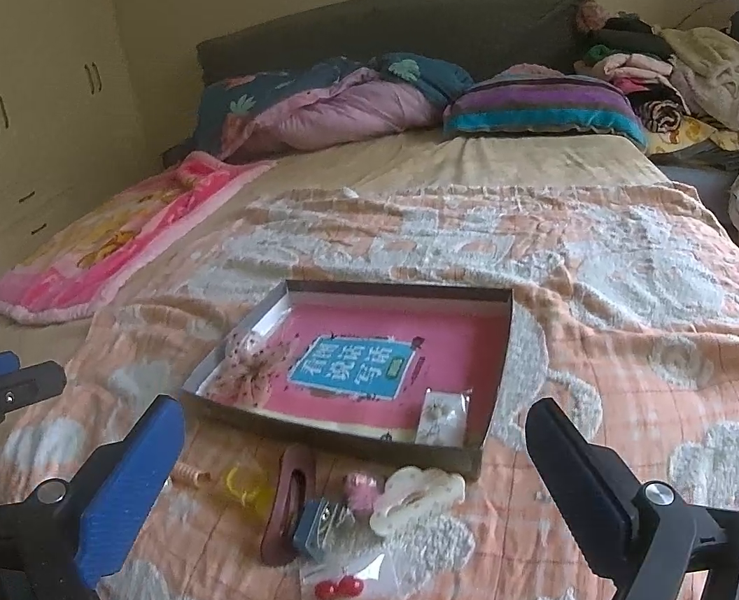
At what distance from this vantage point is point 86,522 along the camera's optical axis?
0.200ft

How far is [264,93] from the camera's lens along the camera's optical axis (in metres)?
1.375

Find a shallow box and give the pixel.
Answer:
[499,356]

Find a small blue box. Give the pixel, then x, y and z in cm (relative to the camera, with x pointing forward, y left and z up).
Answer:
(320, 524), at (28.4, 3.4, -16.6)

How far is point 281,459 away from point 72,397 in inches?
13.83

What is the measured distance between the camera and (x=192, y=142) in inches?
60.36

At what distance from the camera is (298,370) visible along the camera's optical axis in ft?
1.514

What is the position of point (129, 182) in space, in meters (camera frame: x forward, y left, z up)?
(2.558, 1.660, 0.806)

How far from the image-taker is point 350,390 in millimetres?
425

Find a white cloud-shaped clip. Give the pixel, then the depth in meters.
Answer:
(422,493), 0.297 meters

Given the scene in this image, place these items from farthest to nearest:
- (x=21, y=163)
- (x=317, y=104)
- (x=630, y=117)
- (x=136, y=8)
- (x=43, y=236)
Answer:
(x=136, y=8) → (x=43, y=236) → (x=21, y=163) → (x=317, y=104) → (x=630, y=117)

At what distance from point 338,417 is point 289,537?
133 mm

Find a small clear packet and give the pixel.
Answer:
(443,416)

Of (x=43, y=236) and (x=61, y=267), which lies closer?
(x=61, y=267)

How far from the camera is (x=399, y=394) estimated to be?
40.8cm

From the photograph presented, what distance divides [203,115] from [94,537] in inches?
66.87

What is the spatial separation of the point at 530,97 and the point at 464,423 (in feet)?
3.698

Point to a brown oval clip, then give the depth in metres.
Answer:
[289, 507], 0.305 metres

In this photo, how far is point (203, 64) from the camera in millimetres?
2167

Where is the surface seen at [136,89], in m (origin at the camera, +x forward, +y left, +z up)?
(2.486, 1.665, 1.501)

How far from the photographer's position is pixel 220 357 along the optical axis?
46.7 cm

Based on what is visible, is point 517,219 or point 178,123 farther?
point 178,123
